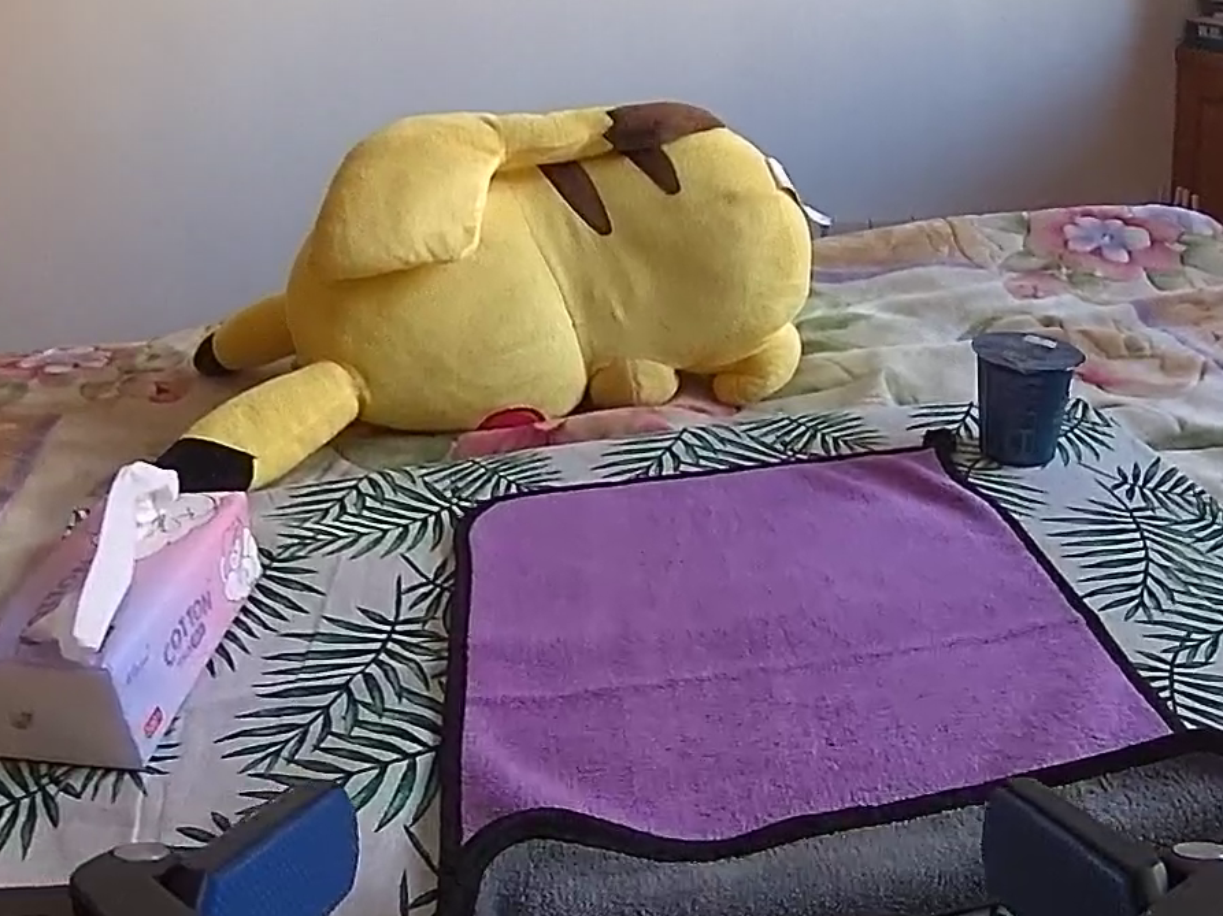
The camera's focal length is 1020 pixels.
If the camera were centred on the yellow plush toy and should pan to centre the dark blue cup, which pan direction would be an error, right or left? Left
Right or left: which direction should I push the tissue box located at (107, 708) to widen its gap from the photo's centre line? Left
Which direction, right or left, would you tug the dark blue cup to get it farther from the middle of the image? Right
